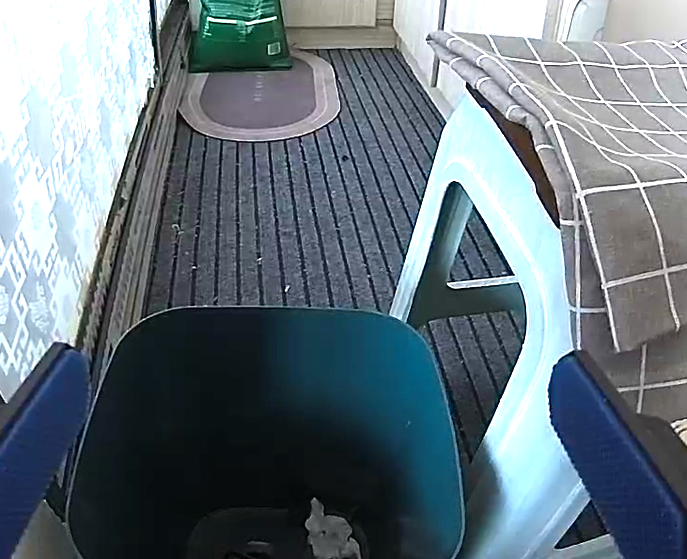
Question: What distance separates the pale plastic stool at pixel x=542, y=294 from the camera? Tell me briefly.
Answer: The depth is 30.8 cm.

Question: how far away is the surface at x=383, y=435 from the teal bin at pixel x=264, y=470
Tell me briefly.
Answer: About 13.8 cm apart.

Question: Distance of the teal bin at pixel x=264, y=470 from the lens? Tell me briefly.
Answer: It's roughly 54.2 cm from the lens.

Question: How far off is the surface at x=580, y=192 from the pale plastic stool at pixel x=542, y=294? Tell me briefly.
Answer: Looks like 8.8 cm.

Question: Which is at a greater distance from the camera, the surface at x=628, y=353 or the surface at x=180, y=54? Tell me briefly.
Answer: The surface at x=180, y=54 is further.

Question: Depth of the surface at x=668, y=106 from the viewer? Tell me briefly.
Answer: Roughly 34.9 cm.

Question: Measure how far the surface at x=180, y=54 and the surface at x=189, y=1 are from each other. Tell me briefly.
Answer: I'd say 24.1 cm.

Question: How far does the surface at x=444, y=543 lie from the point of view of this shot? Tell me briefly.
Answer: Approximately 32.6 cm.

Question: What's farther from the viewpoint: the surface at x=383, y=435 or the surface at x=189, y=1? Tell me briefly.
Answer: The surface at x=189, y=1, by depth.

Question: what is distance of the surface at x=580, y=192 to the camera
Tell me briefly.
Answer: Close to 23.2 cm.

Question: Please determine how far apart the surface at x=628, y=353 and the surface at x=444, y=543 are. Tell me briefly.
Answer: Straight line: 16.6 cm.

